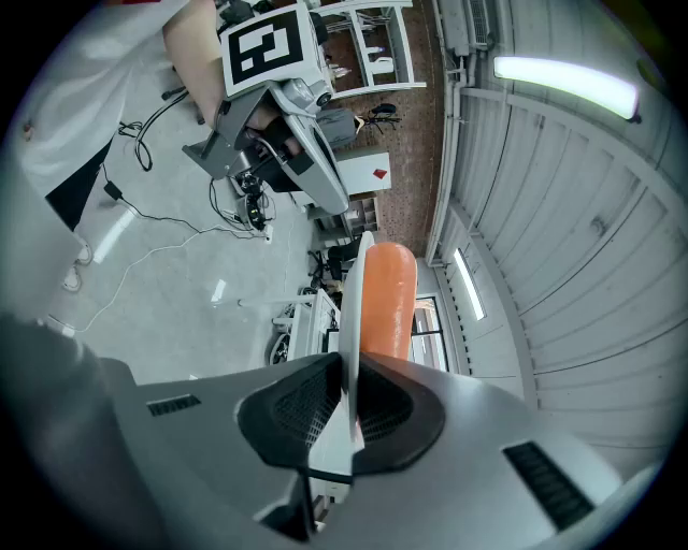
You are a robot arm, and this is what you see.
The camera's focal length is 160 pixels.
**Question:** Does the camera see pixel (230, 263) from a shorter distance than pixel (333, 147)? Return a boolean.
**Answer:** true

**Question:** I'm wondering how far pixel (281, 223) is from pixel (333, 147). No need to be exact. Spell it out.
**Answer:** one hundred twenty-six centimetres

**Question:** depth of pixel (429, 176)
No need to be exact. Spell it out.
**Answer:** two hundred forty-seven centimetres

